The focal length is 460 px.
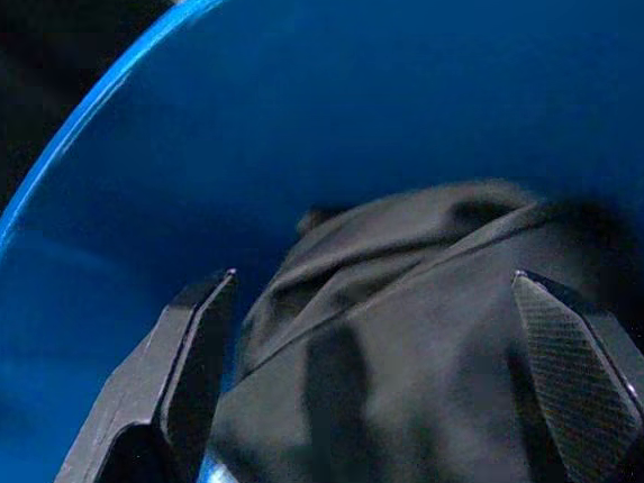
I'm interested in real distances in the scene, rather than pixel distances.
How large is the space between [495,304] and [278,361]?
7.6cm

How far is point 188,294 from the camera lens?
9.3 centimetres

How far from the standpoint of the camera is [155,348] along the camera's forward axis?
7.8 centimetres

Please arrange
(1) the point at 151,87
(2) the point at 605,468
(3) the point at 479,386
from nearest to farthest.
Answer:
(2) the point at 605,468, (3) the point at 479,386, (1) the point at 151,87

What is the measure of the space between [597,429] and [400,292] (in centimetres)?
7.6

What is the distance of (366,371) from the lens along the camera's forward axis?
14.4cm

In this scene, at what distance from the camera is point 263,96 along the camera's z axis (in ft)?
0.575

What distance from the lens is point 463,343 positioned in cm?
12.8

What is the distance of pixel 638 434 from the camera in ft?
0.223

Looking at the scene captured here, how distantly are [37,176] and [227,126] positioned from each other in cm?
8.7

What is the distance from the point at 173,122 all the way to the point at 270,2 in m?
0.069

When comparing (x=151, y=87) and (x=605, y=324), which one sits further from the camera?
(x=151, y=87)

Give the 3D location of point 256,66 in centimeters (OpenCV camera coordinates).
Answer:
(-2.4, -6.4, 16.5)

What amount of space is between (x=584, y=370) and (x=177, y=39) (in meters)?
0.162

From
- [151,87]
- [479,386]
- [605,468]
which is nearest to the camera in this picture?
[605,468]

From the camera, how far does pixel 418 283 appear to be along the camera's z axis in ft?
0.485

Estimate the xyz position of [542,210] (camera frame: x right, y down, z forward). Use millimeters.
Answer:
(69, -10, 140)

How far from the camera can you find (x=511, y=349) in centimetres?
12.4

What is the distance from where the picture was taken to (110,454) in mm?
63

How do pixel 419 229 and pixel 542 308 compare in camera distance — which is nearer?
pixel 542 308

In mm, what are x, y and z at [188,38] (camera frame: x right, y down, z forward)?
(-48, -74, 163)

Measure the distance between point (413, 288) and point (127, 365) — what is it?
3.74 inches

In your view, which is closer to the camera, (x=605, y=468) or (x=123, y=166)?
(x=605, y=468)
